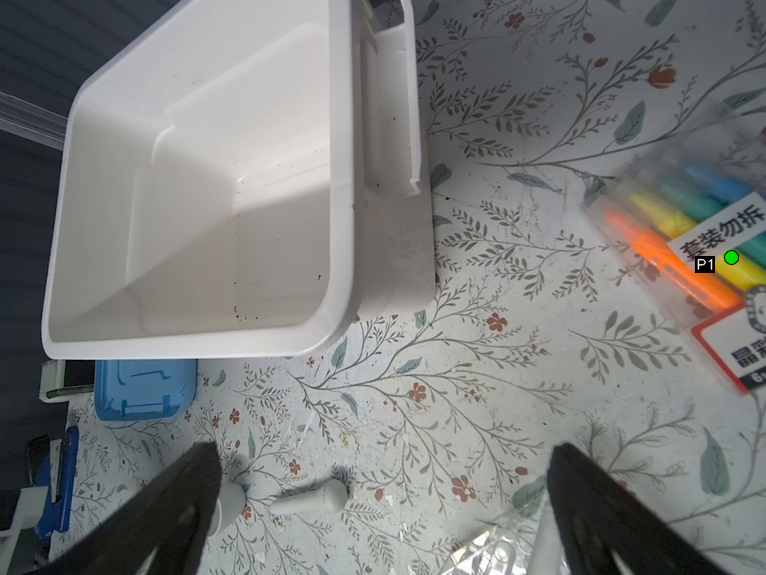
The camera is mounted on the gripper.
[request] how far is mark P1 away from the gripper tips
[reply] Right now, mark P1 is 0.235 m from the gripper tips.
